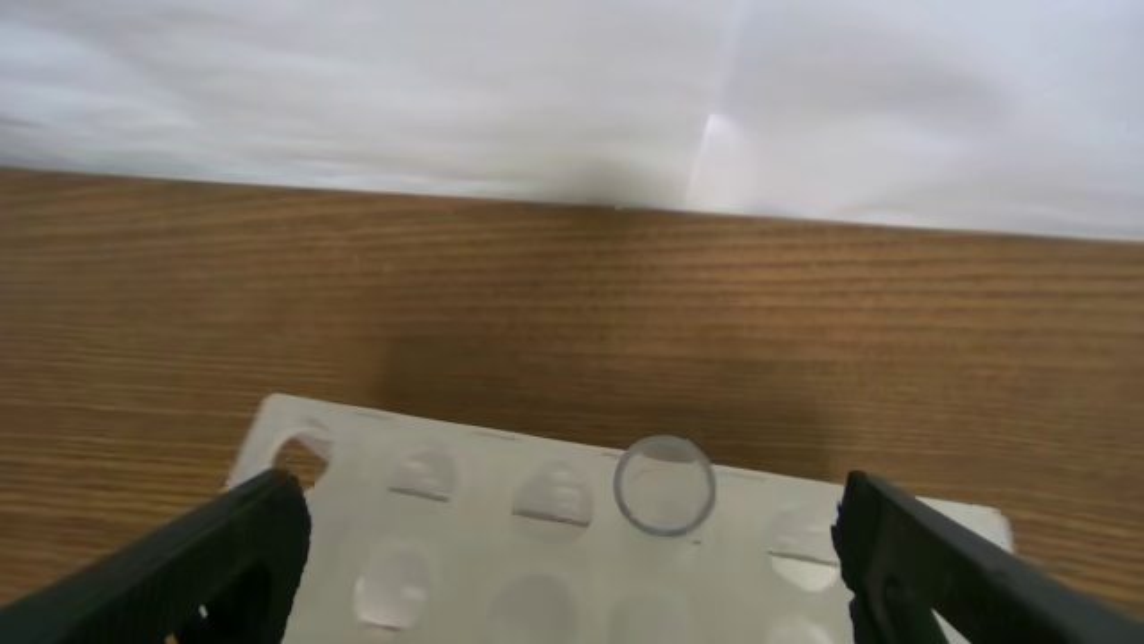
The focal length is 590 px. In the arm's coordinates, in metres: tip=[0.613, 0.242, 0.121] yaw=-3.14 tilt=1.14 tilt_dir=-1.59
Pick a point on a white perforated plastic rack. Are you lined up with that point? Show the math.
White perforated plastic rack: at (478, 548)
Spot straight below the gripper: (577, 548)
Gap right in the picture ≈ -0.023 m
Gap up in the picture ≈ -0.001 m
Picture right, in the arm's axes = (cos(yaw), sin(yaw)) = (cos(-3.14), sin(-3.14)) = (-1.000, -0.002)
Picture up, in the arm's axes = (-sin(yaw), cos(yaw)) = (0.002, -1.000)
Move = gap right × picture right + gap up × picture up = -0.023 × (-1.000, -0.002) + (-0.001) × (0.002, -1.000) = (0.023, 0.001) m
Target = tip + move = (0.613, 0.242) + (0.023, 0.001) = (0.636, 0.243) m
Length of the move = √(0.023² + 0.001²) = 0.023 m
Lined up (within 0.02 m)? 0.023 ≥ 0.02, so no
